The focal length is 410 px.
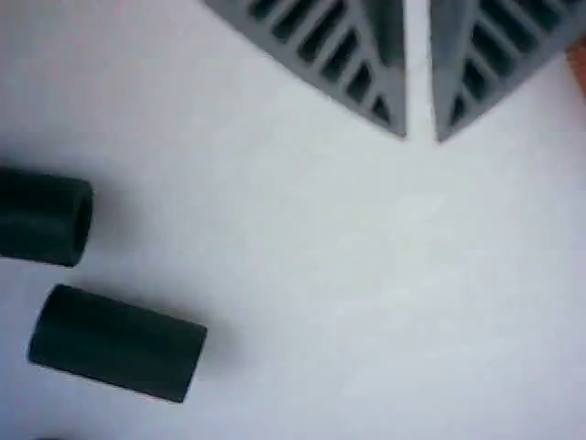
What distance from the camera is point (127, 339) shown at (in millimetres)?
144

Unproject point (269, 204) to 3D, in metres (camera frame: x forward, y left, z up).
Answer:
(0.221, 0.012, 0.008)

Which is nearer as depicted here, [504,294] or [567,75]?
[504,294]

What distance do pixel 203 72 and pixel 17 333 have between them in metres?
0.156

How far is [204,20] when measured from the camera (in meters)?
0.214

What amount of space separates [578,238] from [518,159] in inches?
2.05

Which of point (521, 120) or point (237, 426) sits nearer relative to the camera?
point (237, 426)

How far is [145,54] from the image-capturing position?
223 millimetres

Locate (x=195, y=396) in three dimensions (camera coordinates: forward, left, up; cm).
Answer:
(17.0, 4.0, -7.2)

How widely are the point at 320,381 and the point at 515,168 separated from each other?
0.154m

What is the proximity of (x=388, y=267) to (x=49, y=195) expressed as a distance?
161mm

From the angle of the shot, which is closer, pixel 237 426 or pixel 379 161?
pixel 237 426

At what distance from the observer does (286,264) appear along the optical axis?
201 mm

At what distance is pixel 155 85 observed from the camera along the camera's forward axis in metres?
0.227

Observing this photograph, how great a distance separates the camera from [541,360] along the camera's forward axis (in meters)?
0.170

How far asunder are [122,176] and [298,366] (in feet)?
0.467

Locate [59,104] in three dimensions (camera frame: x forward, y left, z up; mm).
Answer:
(232, 130, 65)

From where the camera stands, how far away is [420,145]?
0.236 meters

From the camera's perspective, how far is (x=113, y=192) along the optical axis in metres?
0.228

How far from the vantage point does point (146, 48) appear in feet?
0.726

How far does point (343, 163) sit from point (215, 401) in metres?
0.135
